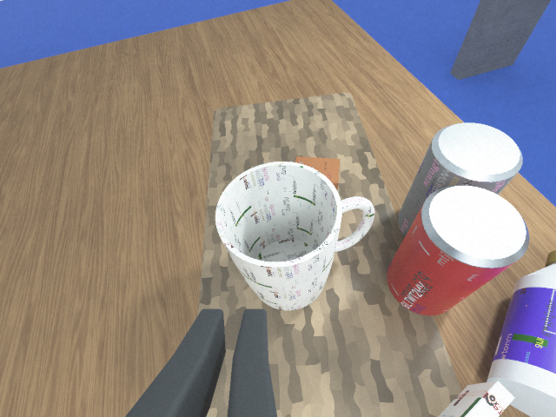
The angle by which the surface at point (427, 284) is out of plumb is 0°.
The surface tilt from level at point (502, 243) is 0°.
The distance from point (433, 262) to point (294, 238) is 0.154 m.
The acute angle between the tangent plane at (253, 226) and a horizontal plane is 87°.
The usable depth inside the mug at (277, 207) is 0.118 m.
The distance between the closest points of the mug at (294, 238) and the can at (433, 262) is 0.030 m.
